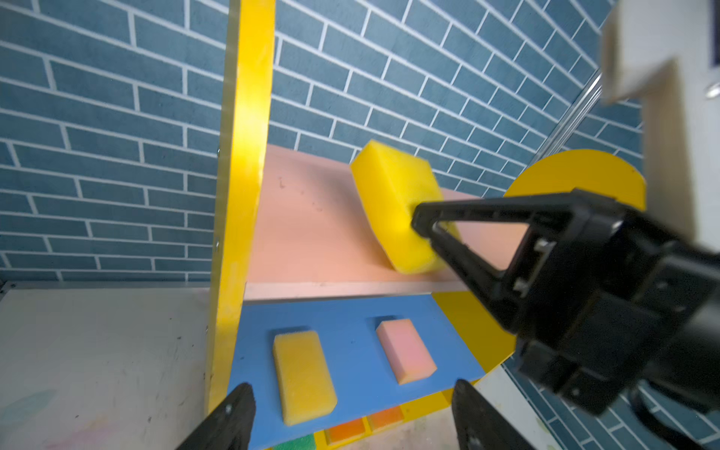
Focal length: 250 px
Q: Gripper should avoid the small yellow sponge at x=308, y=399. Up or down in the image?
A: Up.
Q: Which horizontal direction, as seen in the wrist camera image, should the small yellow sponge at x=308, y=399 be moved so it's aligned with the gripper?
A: Right.
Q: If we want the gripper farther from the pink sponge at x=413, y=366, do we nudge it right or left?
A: Left.
